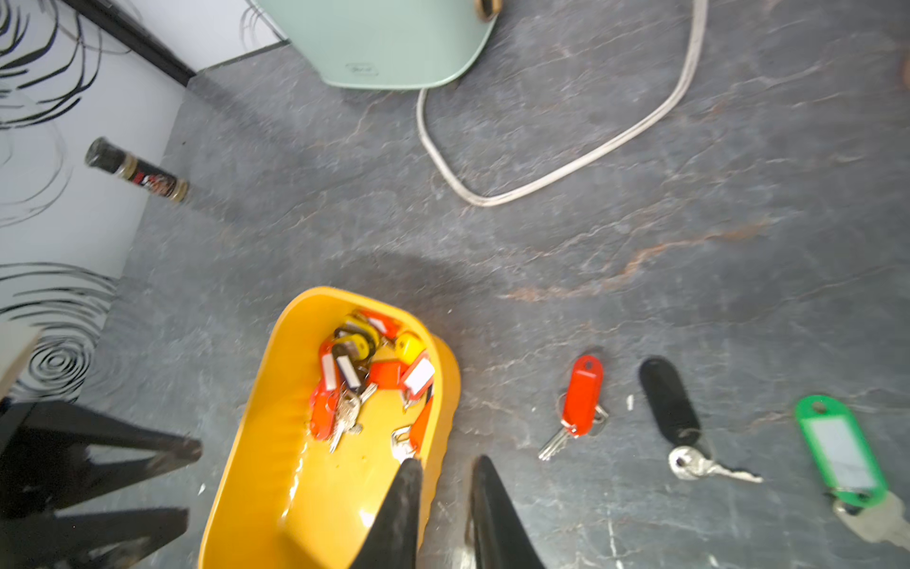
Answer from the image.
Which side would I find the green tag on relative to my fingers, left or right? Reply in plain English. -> Pretty sure it's right.
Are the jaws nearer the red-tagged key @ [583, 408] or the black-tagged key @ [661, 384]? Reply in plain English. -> the red-tagged key
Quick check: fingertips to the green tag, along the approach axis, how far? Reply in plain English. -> 5.8 centimeters from the fingertips.
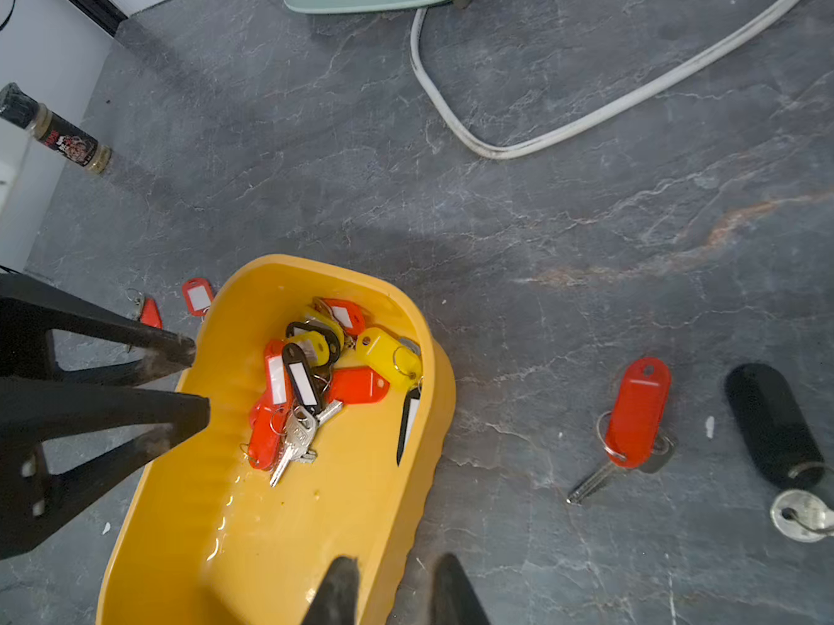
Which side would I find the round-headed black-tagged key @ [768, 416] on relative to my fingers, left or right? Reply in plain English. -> Pretty sure it's right.
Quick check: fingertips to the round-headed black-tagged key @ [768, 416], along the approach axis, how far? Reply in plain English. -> 7.9 centimeters from the fingertips.
